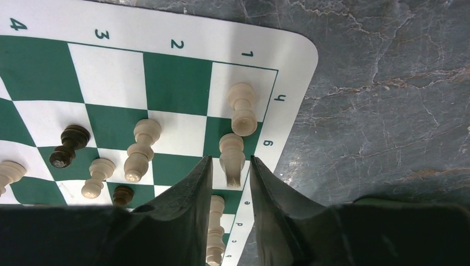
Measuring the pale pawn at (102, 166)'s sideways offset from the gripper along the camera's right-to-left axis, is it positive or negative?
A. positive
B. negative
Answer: A.
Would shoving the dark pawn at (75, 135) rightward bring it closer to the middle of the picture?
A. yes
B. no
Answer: A.
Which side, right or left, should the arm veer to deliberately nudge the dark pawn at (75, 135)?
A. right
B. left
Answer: B.
